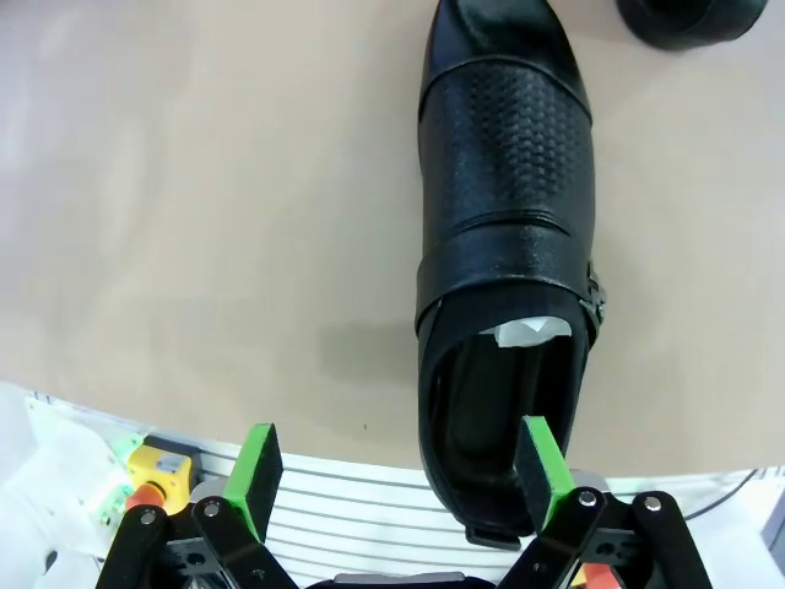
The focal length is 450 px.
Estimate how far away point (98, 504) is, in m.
0.41
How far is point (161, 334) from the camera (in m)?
0.27
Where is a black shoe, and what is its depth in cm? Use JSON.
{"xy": [505, 117], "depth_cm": 16.6}
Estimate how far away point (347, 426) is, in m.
0.28
